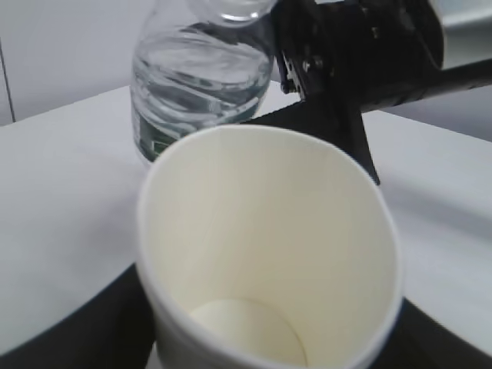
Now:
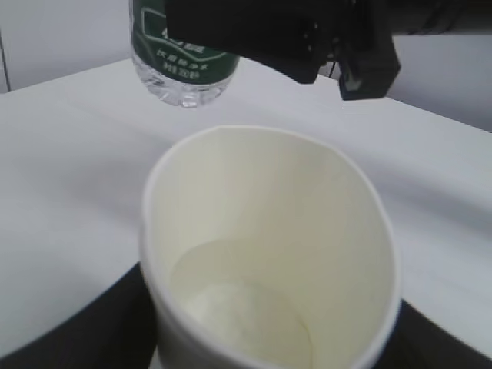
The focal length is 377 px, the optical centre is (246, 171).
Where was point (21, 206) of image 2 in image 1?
[31, 229]
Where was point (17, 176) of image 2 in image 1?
[25, 201]
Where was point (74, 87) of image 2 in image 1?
[75, 114]
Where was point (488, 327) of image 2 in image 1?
[484, 324]
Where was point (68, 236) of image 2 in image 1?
[77, 255]
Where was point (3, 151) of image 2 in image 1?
[11, 179]
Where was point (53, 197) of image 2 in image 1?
[60, 219]
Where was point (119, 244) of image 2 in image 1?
[125, 260]
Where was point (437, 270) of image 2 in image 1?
[432, 273]
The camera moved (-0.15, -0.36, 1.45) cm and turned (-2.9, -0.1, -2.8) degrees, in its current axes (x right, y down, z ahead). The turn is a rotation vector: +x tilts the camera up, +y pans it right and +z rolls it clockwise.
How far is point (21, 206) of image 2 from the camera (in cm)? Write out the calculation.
In image 1: (31, 229)
Lens distortion: small
Corrected for the turn = (31, 229) rotated by (2.9, 0.1, 2.8) degrees = (31, 199)
Parallax in x = 31 - 21 = 10 px
Pixels from centre = 31 - 246 = -215 px
Depth = (focal length * move right - pixels from centre * move ahead) / parallax = (377 * (-0.15) - (-215) * 1.45) / 10 = (-56.55 - (-311.75)) / 10 = 255.2 / 10 = 25.5 cm
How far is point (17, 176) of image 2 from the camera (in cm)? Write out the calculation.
In image 1: (25, 201)
Lens distortion: small
Corrected for the turn = (25, 201) rotated by (2.9, 0.1, 2.8) degrees = (26, 171)
Parallax in x = 26 - 17 = 9 px, too small to triangulate
Depth by eye: about 28.9 cm
